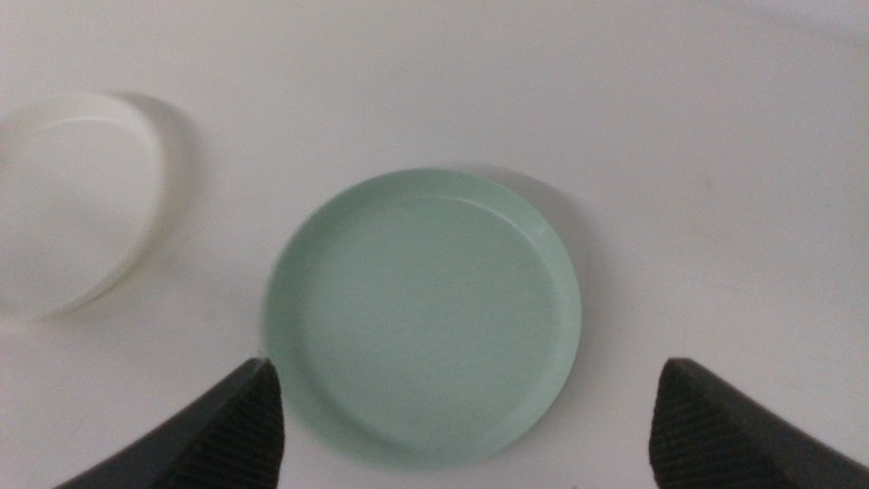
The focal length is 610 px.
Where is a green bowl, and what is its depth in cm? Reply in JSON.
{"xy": [424, 326], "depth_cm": 37.1}
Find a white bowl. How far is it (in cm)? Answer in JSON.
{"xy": [68, 197], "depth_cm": 46.4}
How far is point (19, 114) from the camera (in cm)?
49.5
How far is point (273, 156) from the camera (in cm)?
44.7
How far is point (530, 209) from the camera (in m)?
0.38
